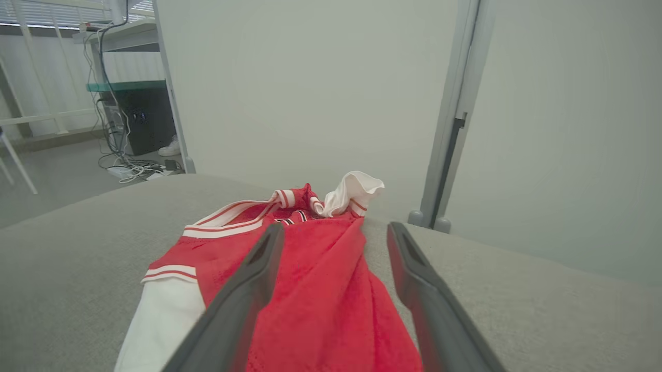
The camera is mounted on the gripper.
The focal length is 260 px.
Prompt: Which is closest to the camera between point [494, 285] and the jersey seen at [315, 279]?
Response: It's the jersey seen at [315, 279].

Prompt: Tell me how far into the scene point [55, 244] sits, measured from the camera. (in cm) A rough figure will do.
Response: Its depth is about 34 cm.

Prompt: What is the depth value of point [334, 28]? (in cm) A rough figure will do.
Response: 63 cm from the camera.

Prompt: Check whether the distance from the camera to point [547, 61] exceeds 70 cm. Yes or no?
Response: no

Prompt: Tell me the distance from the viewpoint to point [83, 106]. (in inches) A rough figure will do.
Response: It's about 83 in away.

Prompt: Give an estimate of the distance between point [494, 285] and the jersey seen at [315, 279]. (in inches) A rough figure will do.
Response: Close to 8 in.

